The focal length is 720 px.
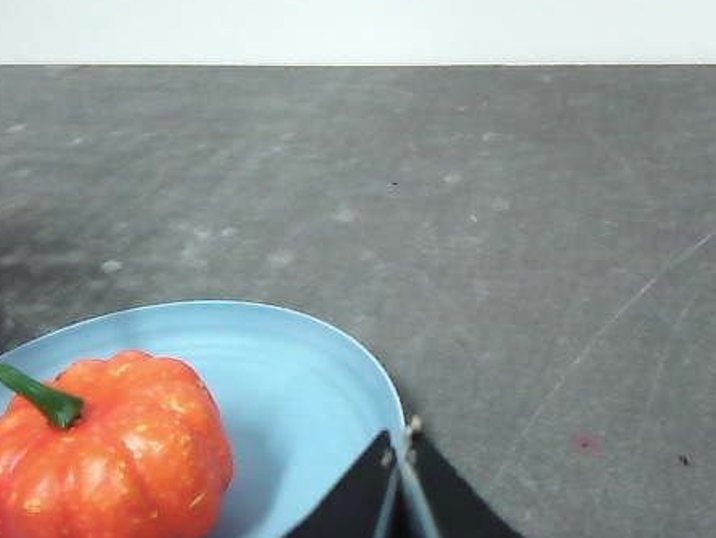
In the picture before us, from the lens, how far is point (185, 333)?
0.349m

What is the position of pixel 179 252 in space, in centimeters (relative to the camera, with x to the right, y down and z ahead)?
(-10.9, -0.9, 44.9)

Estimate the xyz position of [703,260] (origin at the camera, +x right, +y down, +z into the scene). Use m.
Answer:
(0.188, -0.004, 0.386)

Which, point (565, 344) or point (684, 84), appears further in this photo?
point (684, 84)

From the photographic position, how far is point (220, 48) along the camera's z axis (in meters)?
0.800

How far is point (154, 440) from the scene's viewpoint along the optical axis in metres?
0.229

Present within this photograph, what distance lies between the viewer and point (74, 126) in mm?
664

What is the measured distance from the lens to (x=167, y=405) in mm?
240

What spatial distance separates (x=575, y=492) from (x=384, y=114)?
1.402 feet

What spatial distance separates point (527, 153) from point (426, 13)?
0.260m

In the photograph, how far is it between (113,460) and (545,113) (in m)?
0.479

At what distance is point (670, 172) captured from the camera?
48.2cm

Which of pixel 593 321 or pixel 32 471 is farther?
pixel 593 321

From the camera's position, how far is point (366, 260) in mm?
420

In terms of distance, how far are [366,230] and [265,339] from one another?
136mm

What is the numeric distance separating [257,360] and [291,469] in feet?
0.225

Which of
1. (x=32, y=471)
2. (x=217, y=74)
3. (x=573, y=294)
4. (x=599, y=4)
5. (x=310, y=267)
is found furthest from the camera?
(x=217, y=74)

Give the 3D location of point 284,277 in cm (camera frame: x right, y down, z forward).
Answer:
(-4.1, 0.5, 41.4)

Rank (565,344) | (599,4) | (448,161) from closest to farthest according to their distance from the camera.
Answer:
(565,344), (448,161), (599,4)

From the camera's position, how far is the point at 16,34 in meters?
0.852

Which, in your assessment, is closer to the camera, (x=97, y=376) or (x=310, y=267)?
(x=97, y=376)

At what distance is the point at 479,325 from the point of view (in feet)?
1.171

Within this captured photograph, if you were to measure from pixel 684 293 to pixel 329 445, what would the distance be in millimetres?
201
